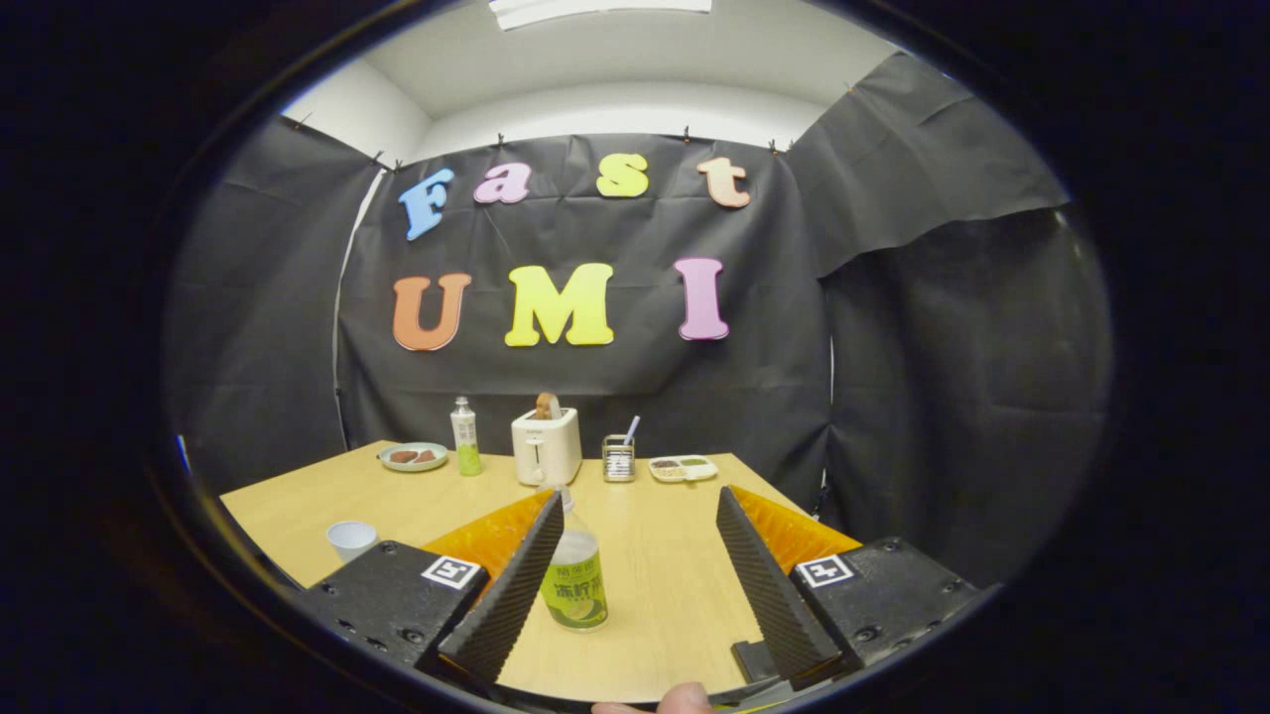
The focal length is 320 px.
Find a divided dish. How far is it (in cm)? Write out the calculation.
Position in the image: (683, 468)
Edge pixels: (650, 471), (716, 467)
Size in pixels = √((716 − 650)² + (471 − 467)²) = 66 px
Physical size ≈ 15.6 cm
Depth = focal length × physical size / size in pixels = 320 × 15.6 / 66 = 75.6 cm
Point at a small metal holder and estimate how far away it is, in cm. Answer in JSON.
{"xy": [618, 458], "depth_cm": 71.6}
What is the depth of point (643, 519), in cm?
50.2
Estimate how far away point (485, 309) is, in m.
0.929
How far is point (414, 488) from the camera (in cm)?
52.0
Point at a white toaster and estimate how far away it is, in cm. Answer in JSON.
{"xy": [545, 444], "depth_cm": 62.4}
